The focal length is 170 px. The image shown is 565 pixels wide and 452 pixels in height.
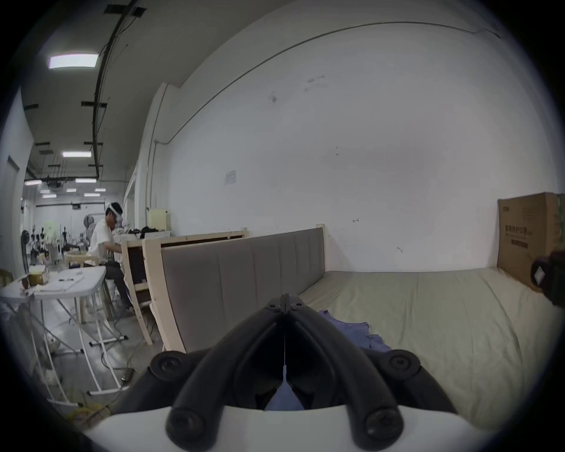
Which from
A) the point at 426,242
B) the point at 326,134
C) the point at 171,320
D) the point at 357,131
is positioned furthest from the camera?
the point at 326,134

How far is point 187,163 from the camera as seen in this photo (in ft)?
8.910

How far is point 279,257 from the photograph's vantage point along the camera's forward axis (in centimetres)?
76.2

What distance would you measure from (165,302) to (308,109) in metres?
1.742

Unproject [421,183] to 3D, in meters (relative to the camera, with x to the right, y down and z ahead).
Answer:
(0.982, -0.308, 0.890)

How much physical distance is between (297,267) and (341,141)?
104.9 centimetres

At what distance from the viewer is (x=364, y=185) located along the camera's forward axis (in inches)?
44.96

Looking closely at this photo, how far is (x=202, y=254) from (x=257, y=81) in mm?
2393

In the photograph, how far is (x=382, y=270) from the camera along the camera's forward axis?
3.564 ft

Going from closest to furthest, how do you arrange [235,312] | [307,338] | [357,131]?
1. [307,338]
2. [235,312]
3. [357,131]

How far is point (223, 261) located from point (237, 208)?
1.477 meters

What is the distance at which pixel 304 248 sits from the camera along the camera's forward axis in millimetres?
977

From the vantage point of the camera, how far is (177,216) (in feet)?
9.894

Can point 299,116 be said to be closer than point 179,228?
Yes

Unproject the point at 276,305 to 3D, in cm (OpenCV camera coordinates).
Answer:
(-0.4, 4.7, 9.1)

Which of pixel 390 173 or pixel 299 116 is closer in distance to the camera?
pixel 390 173

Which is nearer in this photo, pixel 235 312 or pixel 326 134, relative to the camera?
pixel 235 312

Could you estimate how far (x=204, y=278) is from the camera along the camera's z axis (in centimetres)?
44.1

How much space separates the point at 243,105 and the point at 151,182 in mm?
3102

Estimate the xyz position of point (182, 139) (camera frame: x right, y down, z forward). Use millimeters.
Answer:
(-2231, -1949, 2953)

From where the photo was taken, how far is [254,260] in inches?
24.65

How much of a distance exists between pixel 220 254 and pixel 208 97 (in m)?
3.332

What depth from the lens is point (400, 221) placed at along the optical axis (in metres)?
1.006
